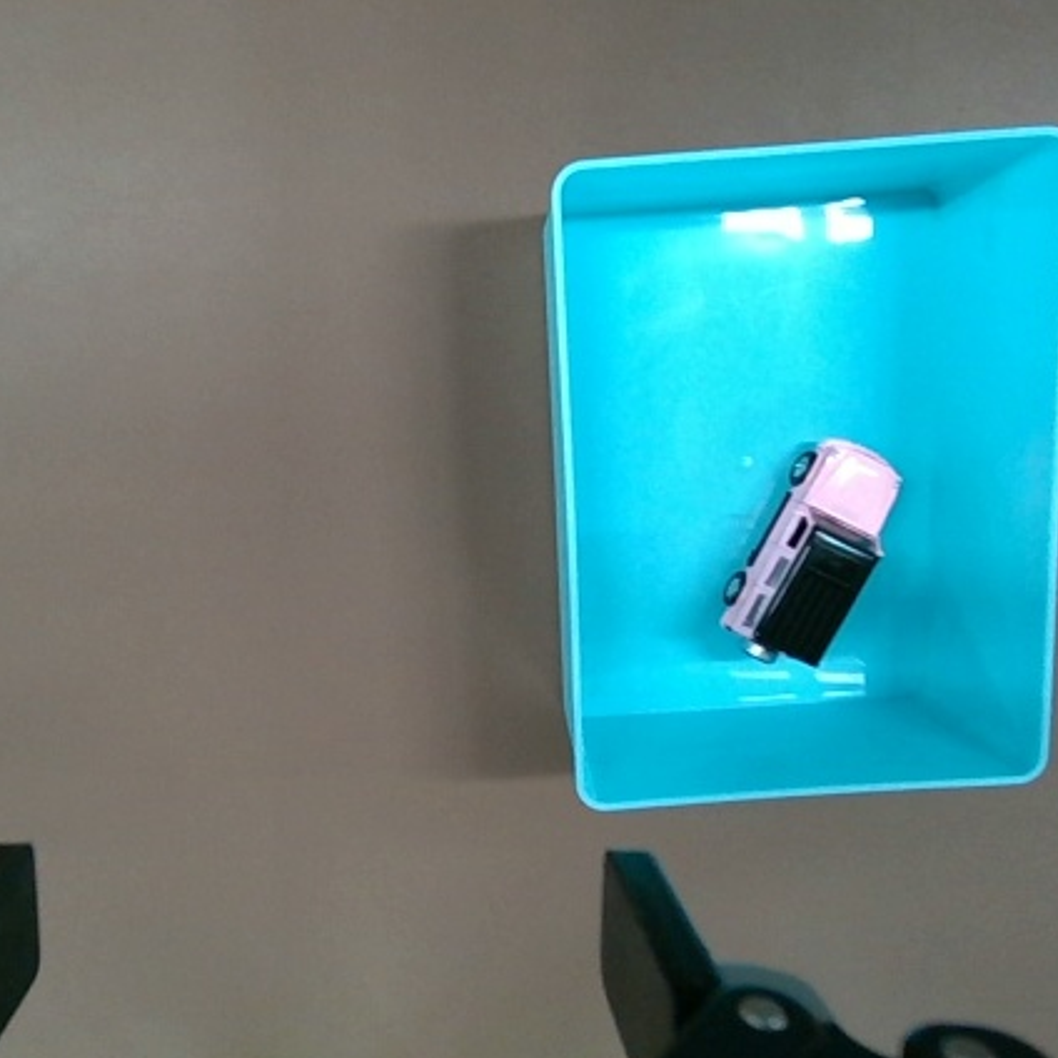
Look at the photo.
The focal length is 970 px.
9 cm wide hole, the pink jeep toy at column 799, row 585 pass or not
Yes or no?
Yes

